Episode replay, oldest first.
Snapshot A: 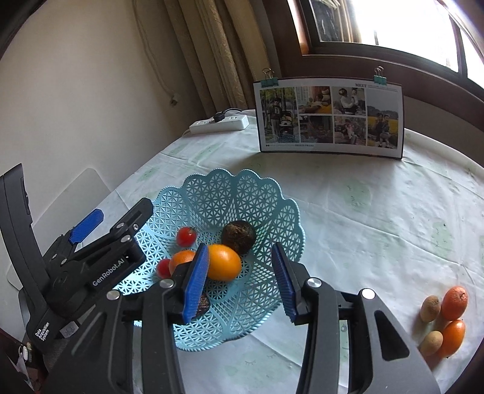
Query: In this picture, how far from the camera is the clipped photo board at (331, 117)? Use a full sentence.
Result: The photo places the clipped photo board at (331, 117) at a depth of 0.280 metres.
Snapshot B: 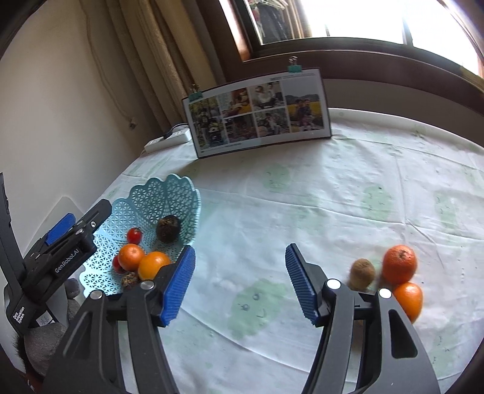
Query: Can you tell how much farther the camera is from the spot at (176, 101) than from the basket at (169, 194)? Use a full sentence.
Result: Along the optical axis, the spot at (176, 101) is offset behind the basket at (169, 194) by 0.454 metres.
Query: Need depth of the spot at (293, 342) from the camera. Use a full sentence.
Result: The photo places the spot at (293, 342) at a depth of 0.121 metres.
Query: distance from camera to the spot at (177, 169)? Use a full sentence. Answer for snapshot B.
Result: Seen from the camera, the spot at (177, 169) lies at a depth of 0.404 metres.
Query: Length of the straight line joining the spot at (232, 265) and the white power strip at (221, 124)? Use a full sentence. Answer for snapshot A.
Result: distance from the spot at (232, 265) to the white power strip at (221, 124) is roughly 0.424 metres
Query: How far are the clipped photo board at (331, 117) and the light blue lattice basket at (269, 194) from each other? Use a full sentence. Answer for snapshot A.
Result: The distance from the clipped photo board at (331, 117) to the light blue lattice basket at (269, 194) is 0.203 metres.
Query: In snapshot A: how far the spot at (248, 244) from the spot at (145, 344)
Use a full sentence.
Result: The straight-line distance between the spot at (248, 244) and the spot at (145, 344) is 0.164 metres.
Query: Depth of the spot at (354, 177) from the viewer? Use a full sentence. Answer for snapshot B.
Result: Along the camera's viewing axis, the spot at (354, 177) is 0.233 metres out.
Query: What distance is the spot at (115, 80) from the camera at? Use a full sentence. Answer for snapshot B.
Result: The spot at (115, 80) appears at a camera distance of 0.608 metres.
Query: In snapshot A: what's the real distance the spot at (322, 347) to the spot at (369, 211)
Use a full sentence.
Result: The distance from the spot at (322, 347) to the spot at (369, 211) is 0.220 metres.
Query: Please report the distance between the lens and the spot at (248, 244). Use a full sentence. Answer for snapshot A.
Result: The z-distance from the camera to the spot at (248, 244) is 0.199 metres.
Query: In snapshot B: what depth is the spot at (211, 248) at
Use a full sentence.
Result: The distance between the lens and the spot at (211, 248) is 0.224 metres.
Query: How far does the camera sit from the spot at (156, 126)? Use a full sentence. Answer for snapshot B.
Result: The spot at (156, 126) lies at roughly 0.875 metres from the camera.
